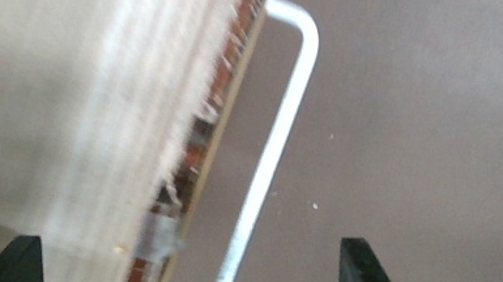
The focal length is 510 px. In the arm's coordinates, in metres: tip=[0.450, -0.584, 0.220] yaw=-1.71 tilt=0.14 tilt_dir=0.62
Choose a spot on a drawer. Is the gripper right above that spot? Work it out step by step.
Drawer: at (86, 54)
Spot straight below the gripper: (239, 158)
Gap right in the image ≈ -0.078 m
Gap up in the image ≈ 0.076 m
Image right, in the arm's axes = (cos(yaw), sin(yaw)) = (cos(-1.71), sin(-1.71)) = (-0.139, -0.990)
Image up, in the arm's axes = (-sin(yaw), cos(yaw)) = (0.990, -0.139)
Move = gap right × image right + gap up × image up = -0.078 × (-0.139, -0.990) + 0.076 × (0.990, -0.139) = (0.086, 0.067) m
New position = tip + move = (0.450, -0.584) + (0.086, 0.067) = (0.536, -0.517) m
Length of the move = √(0.086² + 0.067²) = 0.109 m
Lined up (within 0.02 m)? 0.109 ≥ 0.02, so no
